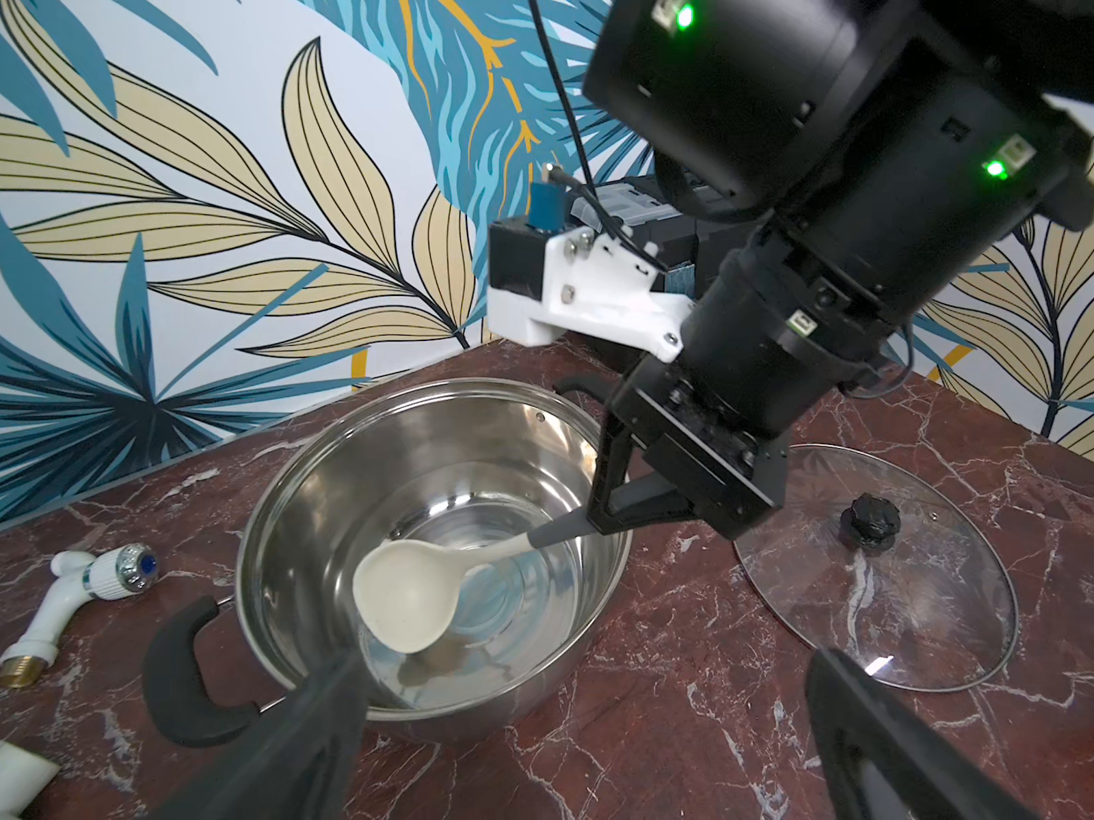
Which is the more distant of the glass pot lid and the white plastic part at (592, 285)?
The glass pot lid
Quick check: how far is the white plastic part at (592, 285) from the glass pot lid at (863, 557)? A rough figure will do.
16 inches
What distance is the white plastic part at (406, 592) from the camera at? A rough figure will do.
14 inches
